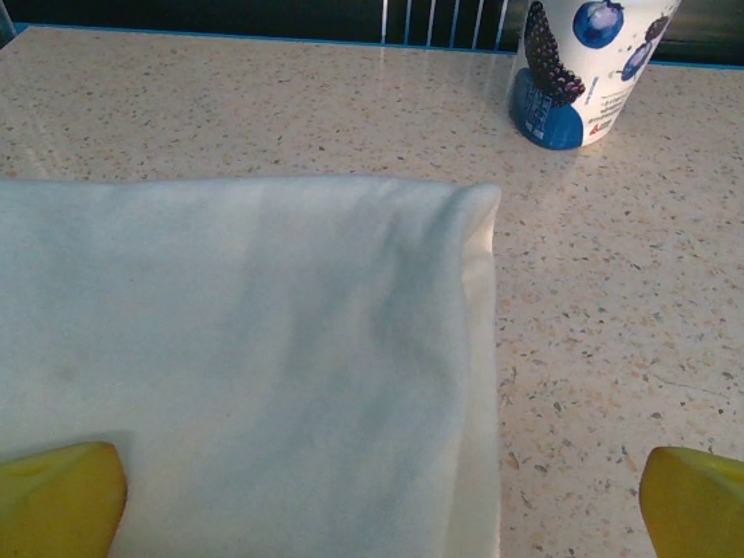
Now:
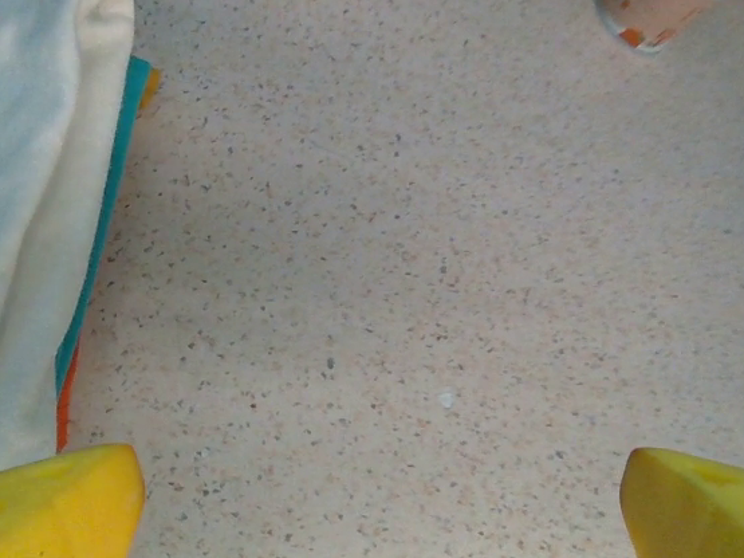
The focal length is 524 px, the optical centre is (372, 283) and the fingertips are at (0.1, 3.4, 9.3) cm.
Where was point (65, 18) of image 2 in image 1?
[448, 264]
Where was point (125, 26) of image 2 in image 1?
[484, 265]
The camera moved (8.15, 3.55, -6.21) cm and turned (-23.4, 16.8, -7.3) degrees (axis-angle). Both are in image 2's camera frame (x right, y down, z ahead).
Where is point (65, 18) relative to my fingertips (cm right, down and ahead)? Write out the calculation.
In image 1: (448, 264)
Lens distortion: small
With the camera's turn undone = (448, 264) rotated by (23.4, -16.8, 7.3) degrees = (308, 33)
Shift in x = 308 - 65 = 243 px
Pixels from centre = 308 - 372 = -64 px
Depth = (focal length * move right - pixels from centre * move ahead) / shift = (524 * 8.15 - (-64) * (-6.21)) / 243 = (4270.6 - 397.44) / 243 = 3873.16 / 243 = 15.9 cm
Right of the camera ~ -9.5 cm
Down from the camera ~ -8.2 cm
Offset = (right, down, depth) - fingertips = (-9.5, -8.2, 15.9) - (0.1, 3.4, 9.3) = (-9.6, -11.6, 6.6) cm
Between the fingers? no
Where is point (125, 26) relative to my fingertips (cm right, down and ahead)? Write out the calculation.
In image 1: (484, 265)
Lens distortion: small
With the camera's turn undone = (484, 265) rotated by (23.4, -16.8, 7.3) degrees = (346, 43)
Shift in x = 346 - 125 = 221 px
Pixels from centre = 346 - 372 = -26 px
Depth = (focal length * move right - pixels from centre * move ahead) / shift = (524 * 8.15 - (-26) * (-6.21)) / 221 = (4270.6 - 161.46) / 221 = 4109.14 / 221 = 18.6 cm
Right of the camera ~ -8.9 cm
Down from the camera ~ -9.3 cm
Offset = (right, down, depth) - fingertips = (-8.9, -9.3, 18.6) - (0.1, 3.4, 9.3) = (-9.0, -12.7, 9.3) cm
Between the fingers? no
